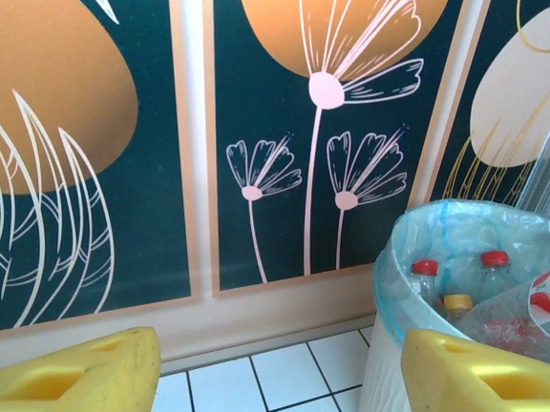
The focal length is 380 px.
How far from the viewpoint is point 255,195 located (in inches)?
20.02

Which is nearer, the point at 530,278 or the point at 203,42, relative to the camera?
the point at 203,42

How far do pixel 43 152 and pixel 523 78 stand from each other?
646mm

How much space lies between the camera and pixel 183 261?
52.6 cm

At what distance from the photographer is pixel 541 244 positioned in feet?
1.450

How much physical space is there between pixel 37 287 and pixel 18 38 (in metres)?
0.296

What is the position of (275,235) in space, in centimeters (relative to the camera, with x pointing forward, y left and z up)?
(55.4, -0.1, -4.3)

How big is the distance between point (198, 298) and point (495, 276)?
408 mm

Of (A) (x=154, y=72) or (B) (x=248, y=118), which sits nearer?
(A) (x=154, y=72)

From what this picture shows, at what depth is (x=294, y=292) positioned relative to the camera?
2.062 feet

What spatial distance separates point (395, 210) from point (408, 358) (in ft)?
1.782

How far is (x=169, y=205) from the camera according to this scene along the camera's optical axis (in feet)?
1.559

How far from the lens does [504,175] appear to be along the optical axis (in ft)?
2.128

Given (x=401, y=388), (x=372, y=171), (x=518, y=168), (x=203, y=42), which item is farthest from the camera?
(x=518, y=168)

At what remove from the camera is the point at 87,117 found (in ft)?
1.292

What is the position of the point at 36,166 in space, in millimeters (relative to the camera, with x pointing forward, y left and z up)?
(402, 256, 42)

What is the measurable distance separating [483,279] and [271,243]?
28.7 centimetres

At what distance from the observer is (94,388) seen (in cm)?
6.4

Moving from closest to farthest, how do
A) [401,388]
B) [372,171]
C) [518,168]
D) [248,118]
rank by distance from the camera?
[401,388] → [248,118] → [372,171] → [518,168]

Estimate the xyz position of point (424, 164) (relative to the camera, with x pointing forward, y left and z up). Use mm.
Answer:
(578, -229, 64)

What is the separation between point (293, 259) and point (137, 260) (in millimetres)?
231

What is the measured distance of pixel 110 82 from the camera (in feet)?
1.260

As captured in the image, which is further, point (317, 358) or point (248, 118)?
point (317, 358)
